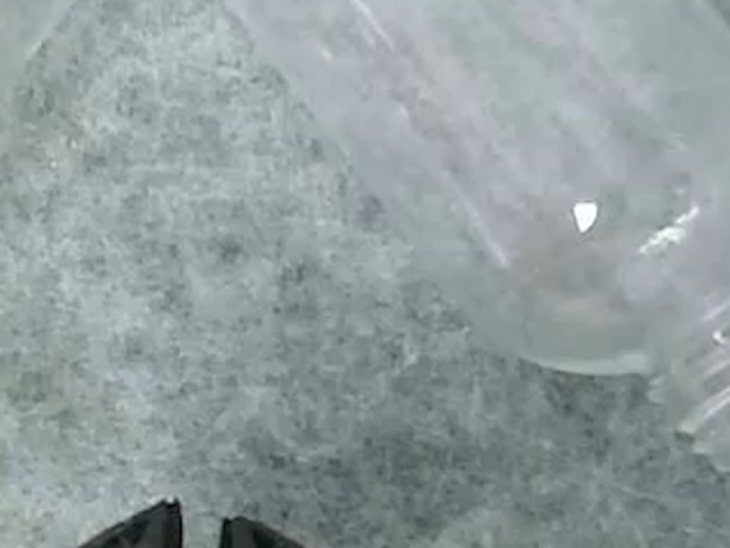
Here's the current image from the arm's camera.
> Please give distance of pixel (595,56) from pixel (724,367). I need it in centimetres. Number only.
4.8
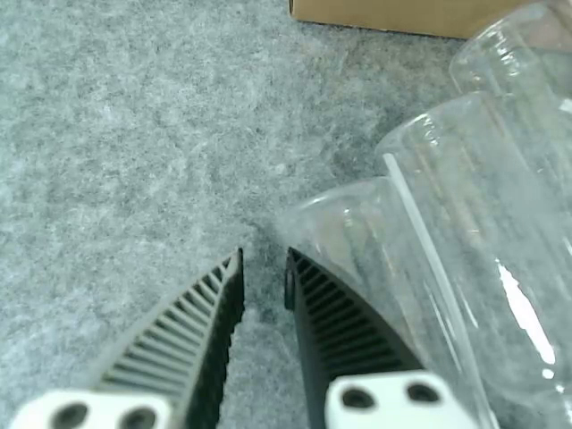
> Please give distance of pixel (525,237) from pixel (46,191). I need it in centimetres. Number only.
19.7
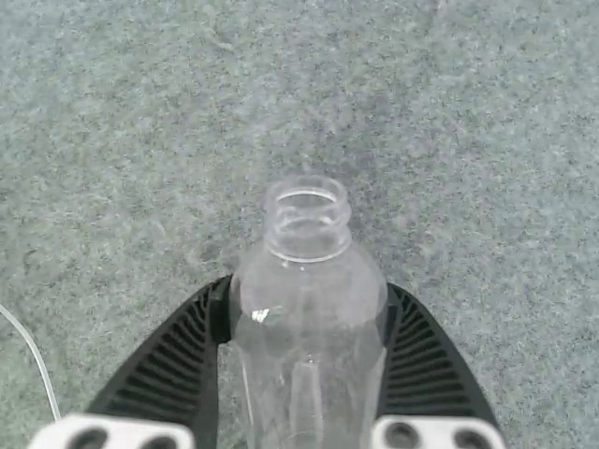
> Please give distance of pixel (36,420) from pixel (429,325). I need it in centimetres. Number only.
24.2
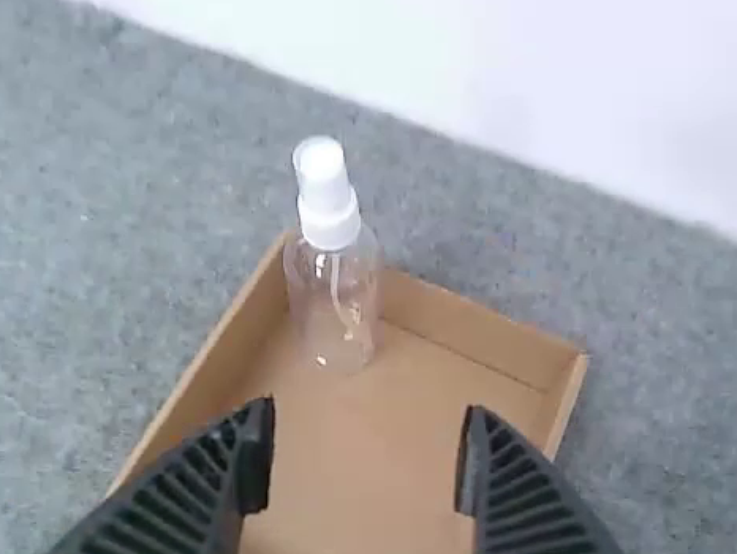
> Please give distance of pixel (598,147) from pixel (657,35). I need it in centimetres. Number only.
8.1
